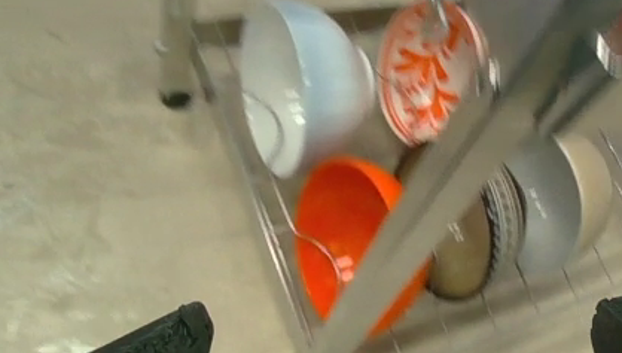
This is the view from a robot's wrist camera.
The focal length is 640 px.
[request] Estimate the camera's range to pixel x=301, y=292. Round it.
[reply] Its depth is about 48 centimeters.
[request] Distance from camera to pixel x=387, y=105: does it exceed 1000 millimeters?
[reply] no
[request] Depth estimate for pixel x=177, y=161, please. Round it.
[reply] 51 centimeters.
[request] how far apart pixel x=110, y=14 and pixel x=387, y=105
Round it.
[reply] It's about 24 centimeters.
